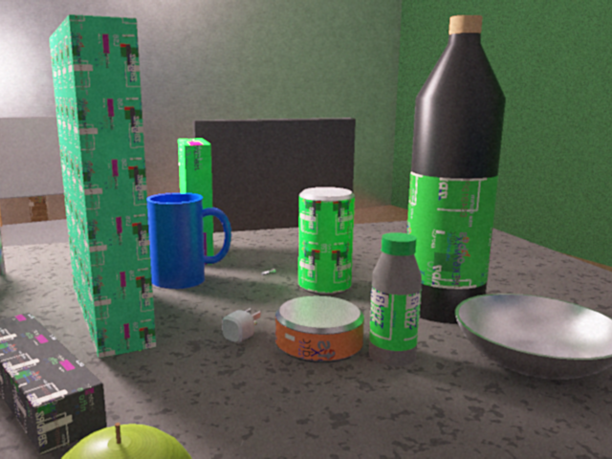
> Along the viewing direction, how far away is the box at column 41, row 382? Give it in mm. Reply in plain English.
The depth is 375 millimetres.
> Between the charger at column 239, row 325 and the surface at column 485, row 97, what's the distance? Give it in mm. Reply in plain English.
Close to 322 millimetres.
> In this picture, how far from the camera is the bottle at column 455, row 172? Give it in mm. Reply in plain English.
Approximately 548 millimetres.
> How far would I have to move to get from the bottle at column 455, row 172 to the bowl at column 542, row 335 in a straight line? Give it in mm. Reply in plain English.
I'd say 180 millimetres.
> Is the surface at column 216, row 238 more in the foreground than the charger at column 239, row 325?
no
> Next: the bowl at column 542, row 335 or the surface at column 347, row 156, which is closer to the camera? Reply in plain English.
the bowl at column 542, row 335
> Determine the distance from the surface at column 19, row 313 to the box at column 41, row 382. Give it in mm. Reply in plain English.
I get 247 millimetres.
